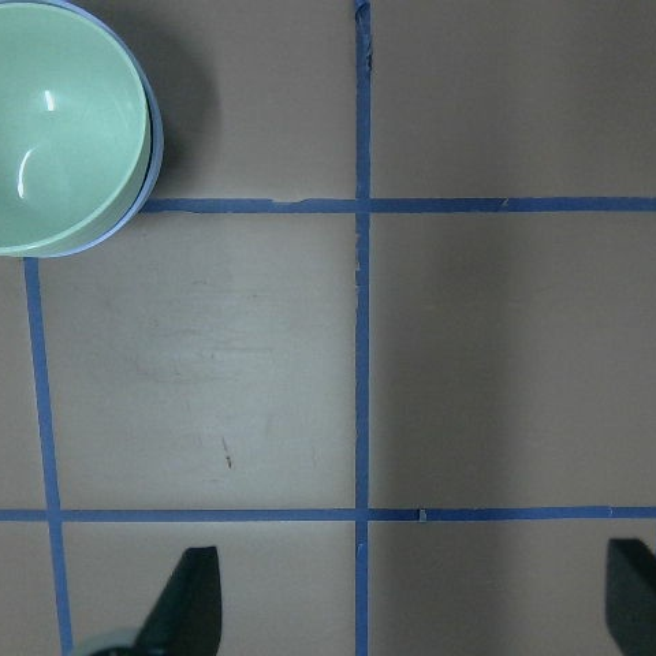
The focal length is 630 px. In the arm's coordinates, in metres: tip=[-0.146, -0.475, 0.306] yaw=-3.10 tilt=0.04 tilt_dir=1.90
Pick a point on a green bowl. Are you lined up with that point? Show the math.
Green bowl: at (34, 130)
Going straight down, the gripper lands at: (373, 344)
Error right in the image ≈ -0.228 m
Error up in the image ≈ 0.157 m
Image right, in the arm's axes = (cos(yaw), sin(yaw)) = (cos(-3.10), sin(-3.10)) = (-0.999, -0.042)
Image up, in the arm's axes = (-sin(yaw), cos(yaw)) = (0.042, -0.999)
Move = error right × image right + error up × image up = -0.228 × (-0.999, -0.042) + 0.157 × (0.042, -0.999) = (0.234, -0.147) m
New position = tip + move = (-0.146, -0.475) + (0.234, -0.147) = (0.088, -0.622) m
Length of the move = √(0.234² + (-0.147)²) = 0.276 m
Lined up (within 0.02 m)? 0.276 ≥ 0.02, so no
